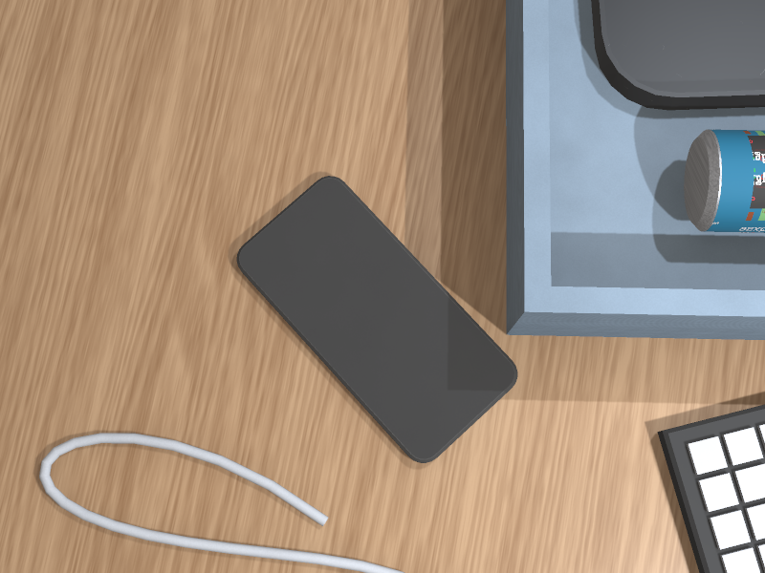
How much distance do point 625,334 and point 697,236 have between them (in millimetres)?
70

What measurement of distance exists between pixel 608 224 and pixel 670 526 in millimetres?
163

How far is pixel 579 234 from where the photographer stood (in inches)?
22.14

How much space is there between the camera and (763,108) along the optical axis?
576 mm

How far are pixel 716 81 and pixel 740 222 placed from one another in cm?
9.5

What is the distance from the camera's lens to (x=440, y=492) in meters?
0.540

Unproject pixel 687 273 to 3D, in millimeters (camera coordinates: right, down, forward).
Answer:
(164, -7, 558)

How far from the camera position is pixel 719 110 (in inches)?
22.66

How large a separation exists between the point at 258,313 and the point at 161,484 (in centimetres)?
10.3

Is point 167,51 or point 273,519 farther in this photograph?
point 167,51

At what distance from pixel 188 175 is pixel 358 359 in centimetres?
14.1

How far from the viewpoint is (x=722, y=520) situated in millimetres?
520

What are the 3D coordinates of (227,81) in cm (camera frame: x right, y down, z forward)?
(-8.8, -11.6, 58.3)

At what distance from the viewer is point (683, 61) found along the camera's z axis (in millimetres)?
578

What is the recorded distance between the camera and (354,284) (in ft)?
1.812

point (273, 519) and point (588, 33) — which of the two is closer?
point (273, 519)

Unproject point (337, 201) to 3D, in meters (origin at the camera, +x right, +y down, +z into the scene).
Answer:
(-0.025, -0.046, 0.561)

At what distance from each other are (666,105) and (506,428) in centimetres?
19.8

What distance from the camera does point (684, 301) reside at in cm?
48.2

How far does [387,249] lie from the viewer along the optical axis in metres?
0.556

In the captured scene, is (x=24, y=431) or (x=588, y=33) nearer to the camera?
(x=24, y=431)
